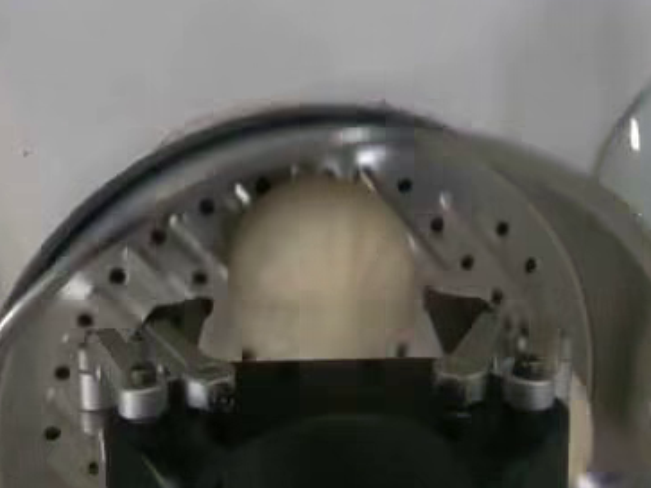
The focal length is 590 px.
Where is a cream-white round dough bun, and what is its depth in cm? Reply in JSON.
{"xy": [323, 257], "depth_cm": 22.6}
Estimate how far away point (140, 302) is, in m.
0.246
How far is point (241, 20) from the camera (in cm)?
37.6
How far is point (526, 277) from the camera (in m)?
0.277
